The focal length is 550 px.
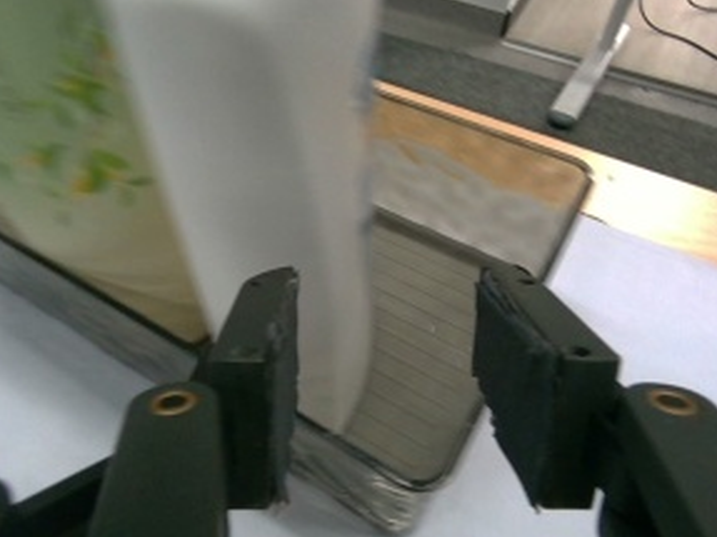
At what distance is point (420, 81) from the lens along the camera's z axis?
58.43 inches

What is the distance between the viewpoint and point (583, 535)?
0.209 metres

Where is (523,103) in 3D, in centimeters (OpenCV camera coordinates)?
(42.3, -42.4, 141.6)

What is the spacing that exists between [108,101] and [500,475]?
197 mm

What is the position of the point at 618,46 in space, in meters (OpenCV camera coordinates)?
(0.716, -0.614, 1.524)

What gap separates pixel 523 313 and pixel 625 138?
1.431 metres

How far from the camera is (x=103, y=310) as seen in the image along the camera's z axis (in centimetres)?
19.2

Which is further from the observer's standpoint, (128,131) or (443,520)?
(443,520)

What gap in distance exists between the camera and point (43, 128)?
0.478ft

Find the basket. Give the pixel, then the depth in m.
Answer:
[413, 343], 0.260 m

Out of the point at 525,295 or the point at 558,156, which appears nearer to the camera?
the point at 525,295

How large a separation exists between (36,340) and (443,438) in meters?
0.199

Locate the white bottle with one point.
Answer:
(251, 131)

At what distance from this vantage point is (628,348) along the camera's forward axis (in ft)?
0.853

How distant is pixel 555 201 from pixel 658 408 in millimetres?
193

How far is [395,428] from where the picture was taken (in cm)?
23.5

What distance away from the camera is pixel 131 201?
170 mm

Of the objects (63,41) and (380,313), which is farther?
(380,313)

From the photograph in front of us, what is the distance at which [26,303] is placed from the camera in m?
0.272
